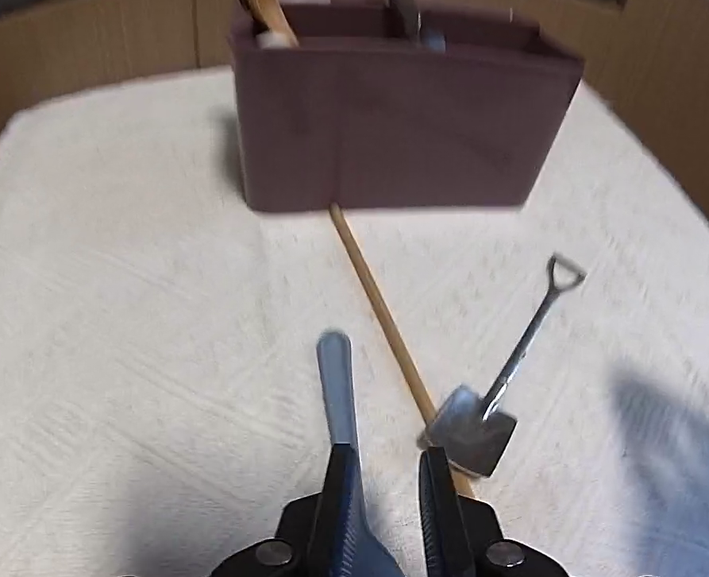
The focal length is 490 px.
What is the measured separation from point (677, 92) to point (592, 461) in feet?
1.92

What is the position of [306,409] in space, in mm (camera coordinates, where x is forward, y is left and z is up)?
(199, 20, -50)

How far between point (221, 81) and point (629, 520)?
0.42 meters

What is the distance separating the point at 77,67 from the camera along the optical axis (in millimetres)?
363

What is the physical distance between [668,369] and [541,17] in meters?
0.39

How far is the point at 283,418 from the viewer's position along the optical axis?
196 millimetres

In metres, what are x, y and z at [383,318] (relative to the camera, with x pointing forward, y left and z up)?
(0.231, -0.014, -0.014)

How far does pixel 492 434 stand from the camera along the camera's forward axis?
0.633 ft

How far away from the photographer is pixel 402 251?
26.4 centimetres

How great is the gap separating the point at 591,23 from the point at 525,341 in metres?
0.42

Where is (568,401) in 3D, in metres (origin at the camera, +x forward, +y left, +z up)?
(0.210, -0.101, -0.052)

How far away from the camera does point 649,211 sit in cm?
31.9

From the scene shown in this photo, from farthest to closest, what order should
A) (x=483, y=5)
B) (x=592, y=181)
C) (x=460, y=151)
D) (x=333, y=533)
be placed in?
(x=483, y=5) > (x=592, y=181) > (x=460, y=151) > (x=333, y=533)

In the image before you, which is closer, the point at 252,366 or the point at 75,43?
the point at 252,366

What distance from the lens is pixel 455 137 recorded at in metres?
0.25

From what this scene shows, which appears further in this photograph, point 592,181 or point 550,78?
point 592,181

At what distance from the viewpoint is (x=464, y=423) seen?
0.20m

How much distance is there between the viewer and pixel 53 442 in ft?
0.58

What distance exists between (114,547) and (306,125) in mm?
207

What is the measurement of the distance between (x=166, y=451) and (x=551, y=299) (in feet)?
0.68

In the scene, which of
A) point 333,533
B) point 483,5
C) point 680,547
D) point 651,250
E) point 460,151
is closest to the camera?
point 333,533

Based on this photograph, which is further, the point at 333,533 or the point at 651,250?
the point at 651,250

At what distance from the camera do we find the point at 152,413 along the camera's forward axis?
0.19 m
